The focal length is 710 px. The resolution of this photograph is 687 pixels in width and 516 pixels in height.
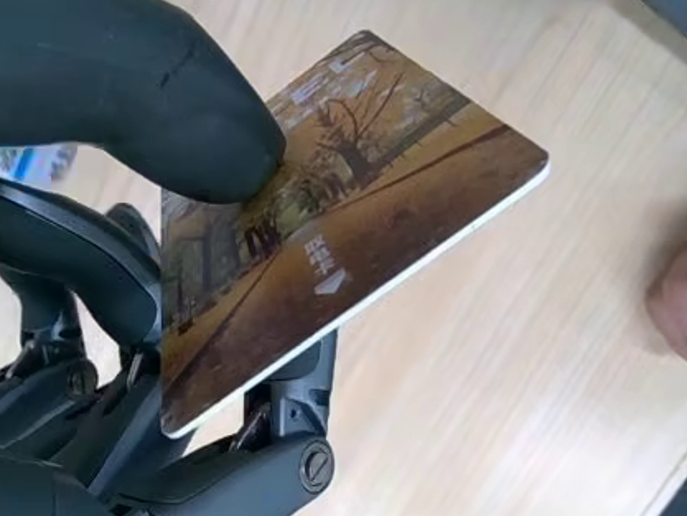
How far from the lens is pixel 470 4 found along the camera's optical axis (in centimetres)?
30.1

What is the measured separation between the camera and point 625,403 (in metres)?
0.432

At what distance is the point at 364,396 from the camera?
34.9 cm

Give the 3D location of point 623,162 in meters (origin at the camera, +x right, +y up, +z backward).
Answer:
(0.134, 0.045, -0.364)

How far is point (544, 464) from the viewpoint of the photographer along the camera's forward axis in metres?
0.422

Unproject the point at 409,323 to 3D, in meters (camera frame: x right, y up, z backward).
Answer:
(0.030, -0.032, -0.345)

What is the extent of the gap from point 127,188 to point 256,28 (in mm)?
76

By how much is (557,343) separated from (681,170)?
106mm

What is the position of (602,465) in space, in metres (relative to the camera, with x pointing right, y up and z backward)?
(0.158, -0.129, -0.445)

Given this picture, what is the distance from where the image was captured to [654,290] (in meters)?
0.406

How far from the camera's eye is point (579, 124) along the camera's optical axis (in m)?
0.345

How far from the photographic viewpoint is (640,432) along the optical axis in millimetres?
448

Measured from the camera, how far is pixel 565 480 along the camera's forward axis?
1.430ft

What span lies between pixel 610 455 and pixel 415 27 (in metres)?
0.294

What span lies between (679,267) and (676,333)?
3.7 centimetres

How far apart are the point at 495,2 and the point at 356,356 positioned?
16.4 cm

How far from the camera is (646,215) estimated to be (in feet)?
1.260
